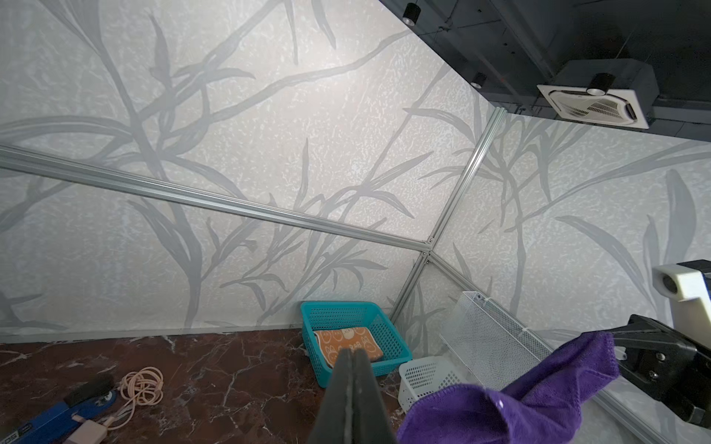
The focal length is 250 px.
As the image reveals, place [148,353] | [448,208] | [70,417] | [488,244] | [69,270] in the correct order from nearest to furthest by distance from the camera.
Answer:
[70,417]
[69,270]
[148,353]
[488,244]
[448,208]

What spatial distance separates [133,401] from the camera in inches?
20.02

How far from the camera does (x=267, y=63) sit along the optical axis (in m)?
0.560

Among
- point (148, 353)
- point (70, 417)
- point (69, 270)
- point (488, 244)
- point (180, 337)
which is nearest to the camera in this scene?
point (70, 417)

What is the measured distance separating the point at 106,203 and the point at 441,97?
91.7cm

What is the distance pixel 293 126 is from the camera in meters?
0.643

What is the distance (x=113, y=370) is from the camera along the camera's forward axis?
55.7cm

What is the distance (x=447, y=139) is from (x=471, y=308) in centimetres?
54.1

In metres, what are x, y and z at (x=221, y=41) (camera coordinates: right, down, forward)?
(-0.271, -0.342, 0.509)

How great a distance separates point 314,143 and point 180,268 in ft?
1.544

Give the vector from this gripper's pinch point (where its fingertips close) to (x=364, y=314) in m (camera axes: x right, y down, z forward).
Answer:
(0.042, 0.303, 0.918)

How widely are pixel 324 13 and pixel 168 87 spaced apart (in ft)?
1.199

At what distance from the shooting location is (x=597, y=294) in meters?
0.651

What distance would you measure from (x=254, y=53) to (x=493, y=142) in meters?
0.849

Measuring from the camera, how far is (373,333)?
0.990m

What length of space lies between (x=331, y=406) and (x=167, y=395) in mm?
717

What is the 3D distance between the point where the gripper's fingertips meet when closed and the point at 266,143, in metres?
0.625

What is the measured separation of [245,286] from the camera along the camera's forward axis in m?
0.772

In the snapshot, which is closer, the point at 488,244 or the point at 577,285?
the point at 577,285

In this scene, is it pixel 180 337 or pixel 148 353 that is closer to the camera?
pixel 148 353

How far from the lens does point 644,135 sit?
62.9 cm

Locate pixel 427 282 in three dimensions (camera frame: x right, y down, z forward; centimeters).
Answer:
(31.4, 24.6, 106.7)

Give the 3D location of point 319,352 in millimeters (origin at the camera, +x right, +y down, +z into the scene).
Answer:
(-97, 345, 698)

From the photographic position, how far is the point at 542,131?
0.818m

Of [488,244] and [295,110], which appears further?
[488,244]

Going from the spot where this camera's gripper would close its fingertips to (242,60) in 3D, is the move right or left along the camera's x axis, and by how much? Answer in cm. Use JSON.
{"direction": "left", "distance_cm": 24.0}

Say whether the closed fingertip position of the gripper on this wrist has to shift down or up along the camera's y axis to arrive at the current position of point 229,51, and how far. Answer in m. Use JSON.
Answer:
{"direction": "up", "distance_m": 0.382}
